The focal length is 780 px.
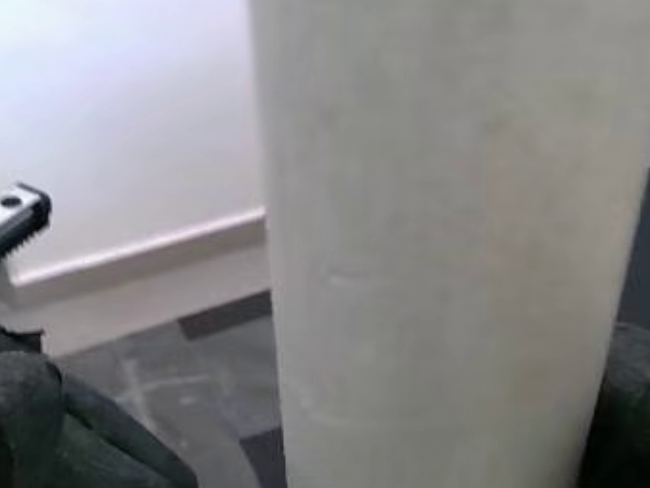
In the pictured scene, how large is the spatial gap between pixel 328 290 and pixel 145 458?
0.372 feet

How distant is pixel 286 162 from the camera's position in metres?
0.070

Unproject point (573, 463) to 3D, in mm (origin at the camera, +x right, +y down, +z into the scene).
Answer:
(25, 22, 82)

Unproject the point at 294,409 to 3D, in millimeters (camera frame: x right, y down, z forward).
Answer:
(-3, 17, 82)

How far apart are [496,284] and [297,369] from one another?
0.022 m

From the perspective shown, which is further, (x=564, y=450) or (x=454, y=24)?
(x=564, y=450)

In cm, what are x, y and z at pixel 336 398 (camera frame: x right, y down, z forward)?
(0.1, 1.5, 7.5)

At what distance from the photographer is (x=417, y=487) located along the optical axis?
0.253ft

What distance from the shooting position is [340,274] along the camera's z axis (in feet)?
0.226

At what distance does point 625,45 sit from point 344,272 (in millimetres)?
27

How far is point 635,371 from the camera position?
0.273 ft

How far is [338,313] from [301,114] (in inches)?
0.70

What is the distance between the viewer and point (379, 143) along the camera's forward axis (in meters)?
0.061

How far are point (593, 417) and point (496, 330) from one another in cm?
2.4

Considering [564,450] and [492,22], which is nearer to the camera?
[492,22]

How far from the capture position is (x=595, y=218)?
6.6cm

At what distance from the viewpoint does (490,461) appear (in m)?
0.076

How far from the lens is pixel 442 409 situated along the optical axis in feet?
0.237

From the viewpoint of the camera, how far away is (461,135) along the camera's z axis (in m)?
0.061
